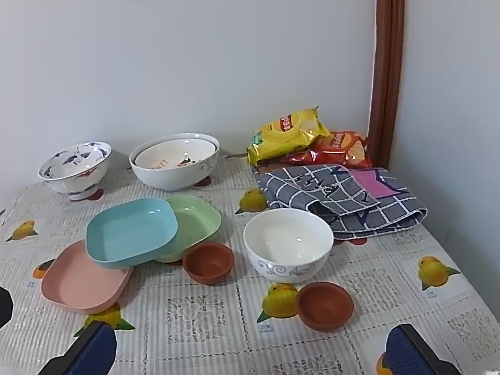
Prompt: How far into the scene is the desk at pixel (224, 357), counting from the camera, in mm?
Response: 354

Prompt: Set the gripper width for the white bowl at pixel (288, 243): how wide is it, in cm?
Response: 12.2

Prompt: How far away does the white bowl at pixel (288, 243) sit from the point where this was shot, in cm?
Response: 48.4

